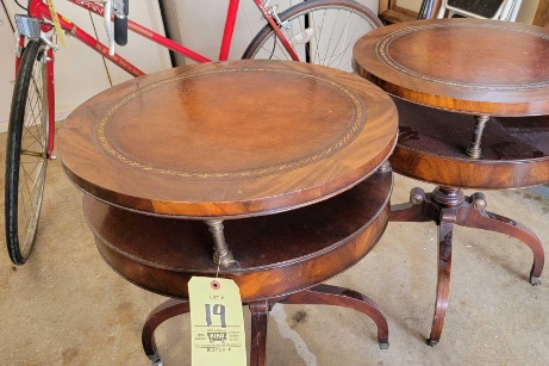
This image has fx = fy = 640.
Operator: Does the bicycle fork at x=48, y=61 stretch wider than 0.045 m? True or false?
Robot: True.
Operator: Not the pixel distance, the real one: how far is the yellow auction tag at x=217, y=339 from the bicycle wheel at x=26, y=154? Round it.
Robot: Roughly 1.1 m in a straight line.
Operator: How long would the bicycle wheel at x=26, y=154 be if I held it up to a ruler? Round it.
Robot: Maybe 0.6 m.
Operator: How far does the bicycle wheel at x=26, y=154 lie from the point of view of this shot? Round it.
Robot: About 1.7 m.
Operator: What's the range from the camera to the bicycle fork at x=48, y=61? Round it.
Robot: It's 1.6 m away.
